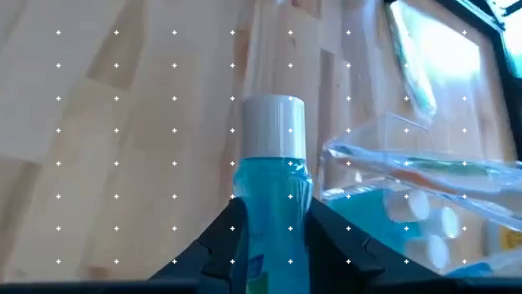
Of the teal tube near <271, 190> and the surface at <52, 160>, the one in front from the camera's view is the teal tube near <271, 190>.
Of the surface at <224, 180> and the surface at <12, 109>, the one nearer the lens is the surface at <12, 109>.
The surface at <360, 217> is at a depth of 252 mm.
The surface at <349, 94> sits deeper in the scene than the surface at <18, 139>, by 173 mm.
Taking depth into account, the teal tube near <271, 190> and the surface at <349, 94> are 298 mm apart.
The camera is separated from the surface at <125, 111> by 227 mm.
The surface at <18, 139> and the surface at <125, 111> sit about 67 mm from each other.
